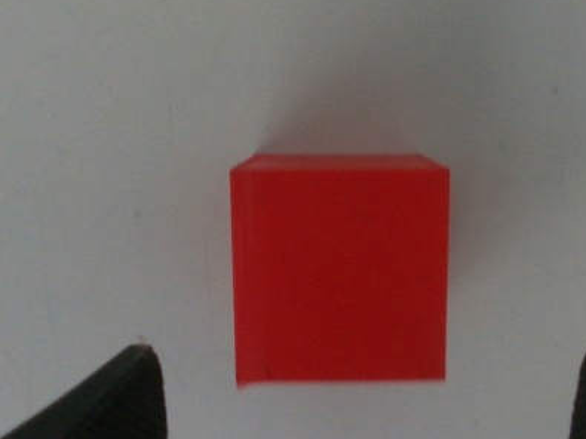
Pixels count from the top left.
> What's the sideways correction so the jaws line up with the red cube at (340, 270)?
0.005 m to the left
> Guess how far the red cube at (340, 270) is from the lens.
0.150 m
